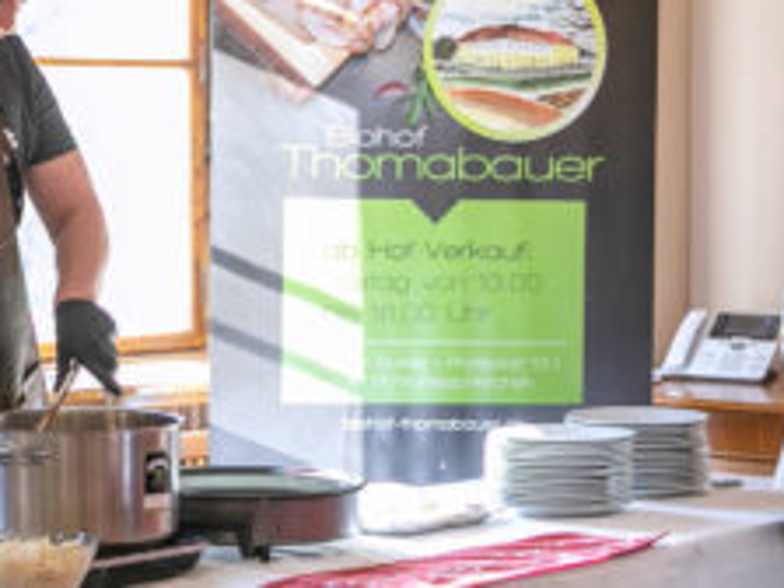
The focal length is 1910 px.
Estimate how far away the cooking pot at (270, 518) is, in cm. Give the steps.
Edge pixels: (179, 509), (354, 516)
True span ≈ 23.1 cm
Span in pixels = √((354 - 179)² + (516 - 509)²) = 175 px
Distance = focal length × true span / span in pixels = 1910 × 23.1 / 175 = 252.1 cm
